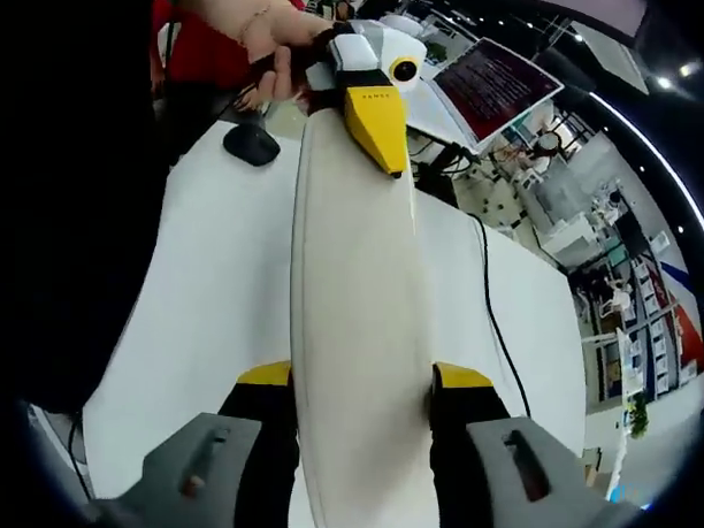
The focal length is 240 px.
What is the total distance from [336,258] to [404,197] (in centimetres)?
4.3

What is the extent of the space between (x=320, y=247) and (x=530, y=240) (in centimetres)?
335.7

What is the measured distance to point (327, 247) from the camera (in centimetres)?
9.7

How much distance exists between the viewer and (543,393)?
354 millimetres

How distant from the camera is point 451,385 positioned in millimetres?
80

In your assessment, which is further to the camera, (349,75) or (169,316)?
(169,316)

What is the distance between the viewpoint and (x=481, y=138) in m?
0.368

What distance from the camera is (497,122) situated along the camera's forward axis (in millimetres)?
340

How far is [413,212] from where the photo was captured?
0.106 metres

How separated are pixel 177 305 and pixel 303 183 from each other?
0.199 meters

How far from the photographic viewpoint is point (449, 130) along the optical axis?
390mm

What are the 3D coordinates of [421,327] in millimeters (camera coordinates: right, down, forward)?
(28, 26, 95)

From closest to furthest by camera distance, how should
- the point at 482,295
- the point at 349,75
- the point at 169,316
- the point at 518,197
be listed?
1. the point at 349,75
2. the point at 169,316
3. the point at 482,295
4. the point at 518,197

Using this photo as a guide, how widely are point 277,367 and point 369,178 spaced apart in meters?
0.095

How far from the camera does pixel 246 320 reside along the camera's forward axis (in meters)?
0.227

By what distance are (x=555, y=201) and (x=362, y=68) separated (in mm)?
2748

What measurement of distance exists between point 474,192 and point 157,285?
8.722ft

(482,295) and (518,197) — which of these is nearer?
(482,295)

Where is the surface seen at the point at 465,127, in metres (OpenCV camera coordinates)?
(0.232, -0.281, 0.404)

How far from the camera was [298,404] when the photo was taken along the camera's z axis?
8.4cm

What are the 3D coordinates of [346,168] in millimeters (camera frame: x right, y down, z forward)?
(-3, -45, 109)

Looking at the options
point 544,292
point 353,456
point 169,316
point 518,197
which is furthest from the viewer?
point 518,197

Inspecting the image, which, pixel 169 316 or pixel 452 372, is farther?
pixel 169 316
